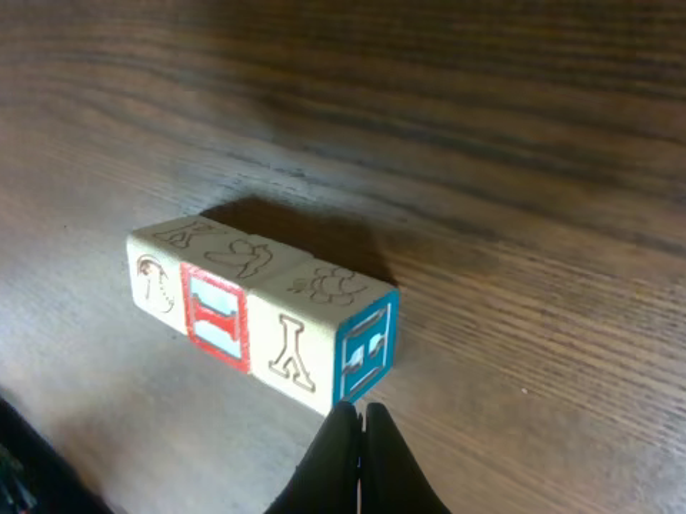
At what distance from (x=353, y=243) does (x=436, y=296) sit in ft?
0.097

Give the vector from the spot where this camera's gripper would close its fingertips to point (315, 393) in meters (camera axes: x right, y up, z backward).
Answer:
(-0.010, -0.001, -0.027)

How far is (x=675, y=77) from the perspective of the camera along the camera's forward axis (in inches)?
3.23

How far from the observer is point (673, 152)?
0.086 m

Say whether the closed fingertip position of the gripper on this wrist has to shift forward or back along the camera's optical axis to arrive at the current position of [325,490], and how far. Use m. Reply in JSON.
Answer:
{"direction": "back", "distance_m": 0.035}

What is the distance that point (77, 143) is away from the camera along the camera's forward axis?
0.223 meters

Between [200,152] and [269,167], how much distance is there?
0.034 metres

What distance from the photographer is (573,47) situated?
0.090 meters

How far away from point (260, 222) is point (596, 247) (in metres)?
0.105

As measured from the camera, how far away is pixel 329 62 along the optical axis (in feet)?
0.413

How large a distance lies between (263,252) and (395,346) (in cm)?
5.1

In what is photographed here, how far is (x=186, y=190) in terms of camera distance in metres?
0.182

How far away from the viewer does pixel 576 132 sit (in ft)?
0.310

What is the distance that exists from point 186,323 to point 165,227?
3.7cm

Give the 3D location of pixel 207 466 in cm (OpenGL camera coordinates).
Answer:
(-7.1, -10.9, -24.4)

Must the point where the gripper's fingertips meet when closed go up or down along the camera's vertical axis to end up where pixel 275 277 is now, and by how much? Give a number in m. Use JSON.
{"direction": "up", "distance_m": 0.029}

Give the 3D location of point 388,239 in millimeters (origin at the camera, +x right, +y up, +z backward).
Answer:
(13, 5, -131)

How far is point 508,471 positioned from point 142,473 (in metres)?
0.262

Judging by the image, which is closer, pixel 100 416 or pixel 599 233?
pixel 599 233

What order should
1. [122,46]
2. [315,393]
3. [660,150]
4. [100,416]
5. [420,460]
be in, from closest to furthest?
1. [660,150]
2. [315,393]
3. [420,460]
4. [122,46]
5. [100,416]

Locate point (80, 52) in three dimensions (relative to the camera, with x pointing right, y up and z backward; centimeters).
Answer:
(-11.2, 8.8, -20.0)

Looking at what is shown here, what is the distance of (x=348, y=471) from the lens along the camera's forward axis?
0.223 feet

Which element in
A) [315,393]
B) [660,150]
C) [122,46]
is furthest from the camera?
[122,46]

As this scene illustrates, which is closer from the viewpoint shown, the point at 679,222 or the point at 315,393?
the point at 679,222

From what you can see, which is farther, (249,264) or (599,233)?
(249,264)

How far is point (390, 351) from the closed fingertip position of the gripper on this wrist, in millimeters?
47

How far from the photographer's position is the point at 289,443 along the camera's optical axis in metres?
0.192
